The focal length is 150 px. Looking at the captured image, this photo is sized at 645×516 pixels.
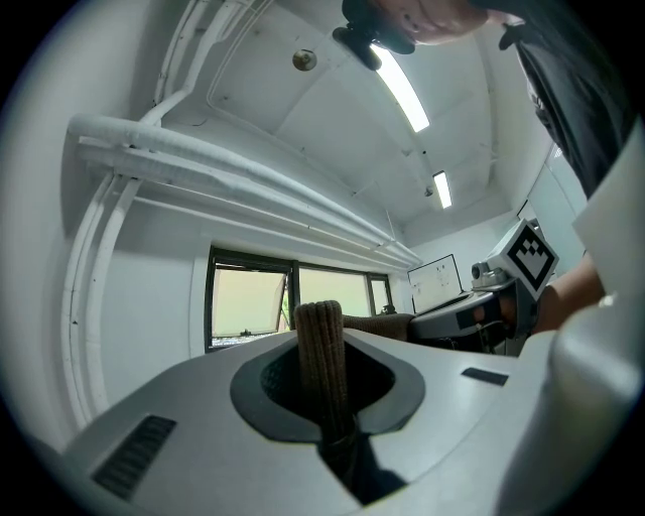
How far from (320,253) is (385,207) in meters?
2.38

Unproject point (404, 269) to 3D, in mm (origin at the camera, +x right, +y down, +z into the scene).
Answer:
(2040, 311, 3470)

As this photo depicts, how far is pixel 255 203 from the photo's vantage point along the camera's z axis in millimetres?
1022

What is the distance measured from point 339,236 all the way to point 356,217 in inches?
12.84

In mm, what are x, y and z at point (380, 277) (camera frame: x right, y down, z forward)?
(1279, 452, 3177)

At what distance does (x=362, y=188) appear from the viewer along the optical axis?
8.484ft

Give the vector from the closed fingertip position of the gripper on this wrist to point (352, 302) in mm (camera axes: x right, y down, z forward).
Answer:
(491, 701, 2298)

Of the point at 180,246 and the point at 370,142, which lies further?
the point at 370,142

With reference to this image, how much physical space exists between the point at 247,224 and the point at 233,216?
0.14 m

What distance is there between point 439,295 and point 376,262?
1.28 m

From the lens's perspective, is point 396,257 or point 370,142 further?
point 396,257

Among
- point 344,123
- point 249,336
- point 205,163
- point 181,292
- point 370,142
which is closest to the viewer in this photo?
point 205,163

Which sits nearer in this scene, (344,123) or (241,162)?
(241,162)

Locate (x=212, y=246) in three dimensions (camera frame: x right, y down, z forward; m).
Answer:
(-0.988, -0.096, 1.200)

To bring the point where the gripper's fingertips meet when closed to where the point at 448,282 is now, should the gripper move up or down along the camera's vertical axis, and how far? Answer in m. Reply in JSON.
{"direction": "down", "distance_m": 0.364}

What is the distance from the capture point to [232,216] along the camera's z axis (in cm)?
116.2

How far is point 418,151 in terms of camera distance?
190.9cm

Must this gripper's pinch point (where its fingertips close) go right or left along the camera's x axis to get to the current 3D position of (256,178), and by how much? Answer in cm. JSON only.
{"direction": "left", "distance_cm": 40.7}

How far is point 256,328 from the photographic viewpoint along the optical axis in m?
1.53

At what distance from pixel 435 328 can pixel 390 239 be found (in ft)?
6.88

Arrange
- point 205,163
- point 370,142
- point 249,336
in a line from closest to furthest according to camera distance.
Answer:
point 205,163
point 249,336
point 370,142

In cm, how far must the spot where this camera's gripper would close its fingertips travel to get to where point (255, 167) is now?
98.4

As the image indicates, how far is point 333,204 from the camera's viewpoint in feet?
4.04

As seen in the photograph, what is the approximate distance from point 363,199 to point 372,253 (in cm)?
115.5

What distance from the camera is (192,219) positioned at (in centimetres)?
93.4

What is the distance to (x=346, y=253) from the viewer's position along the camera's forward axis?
2.12m

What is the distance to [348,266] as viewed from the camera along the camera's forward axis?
7.609 ft
